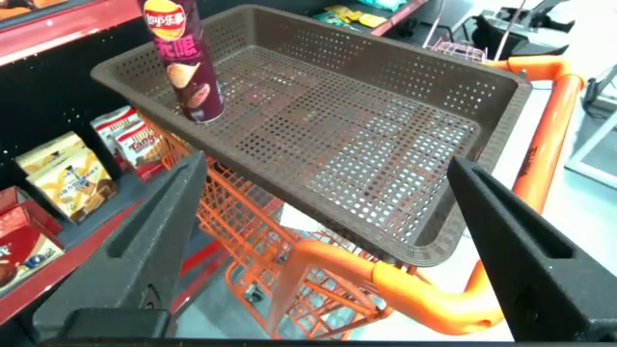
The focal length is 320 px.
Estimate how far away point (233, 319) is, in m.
0.978
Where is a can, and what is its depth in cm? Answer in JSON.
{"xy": [170, 14], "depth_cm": 37.8}
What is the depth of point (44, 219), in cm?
66.2
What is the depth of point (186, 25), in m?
0.395
